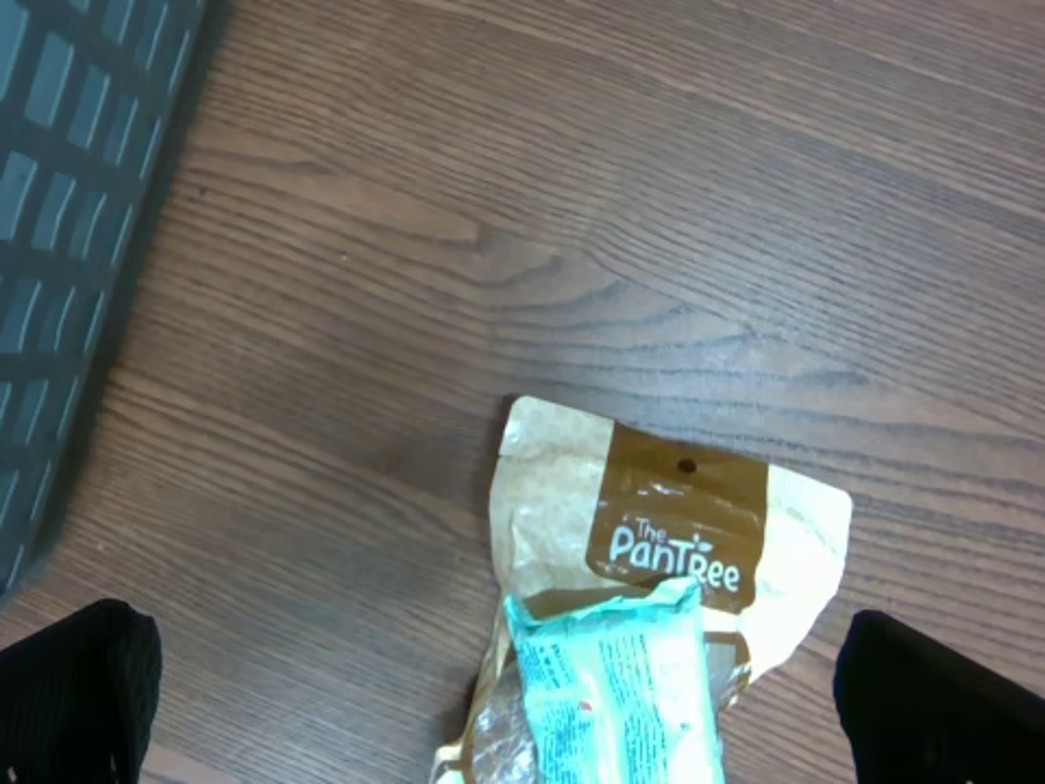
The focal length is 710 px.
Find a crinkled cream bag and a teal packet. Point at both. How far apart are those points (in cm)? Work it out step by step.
Crinkled cream bag: at (628, 508), depth ≈ 28.3 cm
Teal packet: at (612, 671), depth ≈ 26.6 cm
Difference in the image plane ≈ 6.0 cm
Depth difference = 28.3 - 26.6 = 1.7 cm
Straight-line distance = sqrt(difference in the image plane^2 + depth difference^2) = sqrt(6.0^2 + 1.7^2) = 6.2 cm
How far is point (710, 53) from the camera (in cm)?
31.3
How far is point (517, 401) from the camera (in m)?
0.301
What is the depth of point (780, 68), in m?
0.312
